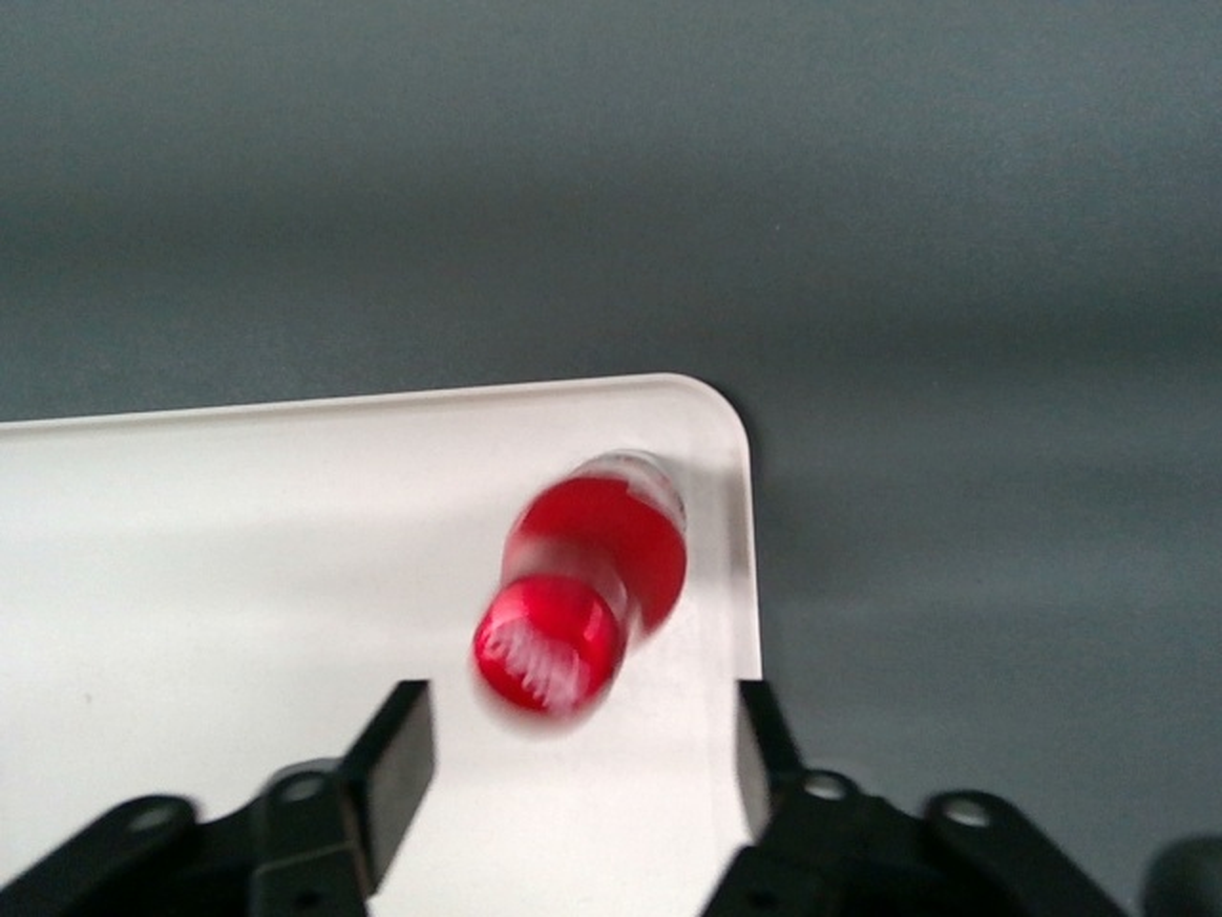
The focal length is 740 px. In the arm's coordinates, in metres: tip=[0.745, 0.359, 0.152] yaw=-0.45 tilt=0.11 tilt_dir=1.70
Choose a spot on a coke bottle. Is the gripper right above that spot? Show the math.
Coke bottle: pixel (583, 583)
Going straight down, the gripper lands at: (580, 691)
Offset right in the picture ≈ 0.000 m
Offset up in the picture ≈ 0.022 m
Picture right, in the arm's axes = (cos(yaw), sin(yaw)) = (cos(-0.45), sin(-0.45)) = (0.900, -0.435)
Picture up, in the arm's axes = (-sin(yaw), cos(yaw)) = (0.435, 0.900)
Move = offset right × picture right + offset up × picture up = 0.000 × (0.900, -0.435) + 0.022 × (0.435, 0.900) = (0.010, 0.020) m
Target = tip + move = (0.745, 0.359) + (0.010, 0.020) = (0.755, 0.379) m
Length of the move = √(0.010² + 0.020²) = 0.022 m
Lined up (within 0.02 m)? 0.022 ≥ 0.02, so no
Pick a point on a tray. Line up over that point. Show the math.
Tray: pixel (230, 554)
Going straight down, the gripper lands at: (580, 691)
Offset right in the picture ≈ -0.174 m
Offset up in the picture ≈ 0.008 m
Picture right, in the arm's axes = (cos(yaw), sin(yaw)) = (cos(-0.45), sin(-0.45)) = (0.900, -0.435)
Picture up, in the arm's axes = (-sin(yaw), cos(yaw)) = (0.435, 0.900)
Move = offset right × picture right + offset up × picture up = -0.174 × (0.900, -0.435) + 0.008 × (0.435, 0.900) = (-0.153, 0.083) m
Target = tip + move = (0.745, 0.359) + (-0.153, 0.083) = (0.592, 0.442) m
Length of the move = √((-0.153)² + 0.083²) = 0.174 m
Already lined up (within 0.02 m)? 0.174 ≥ 0.02, so no
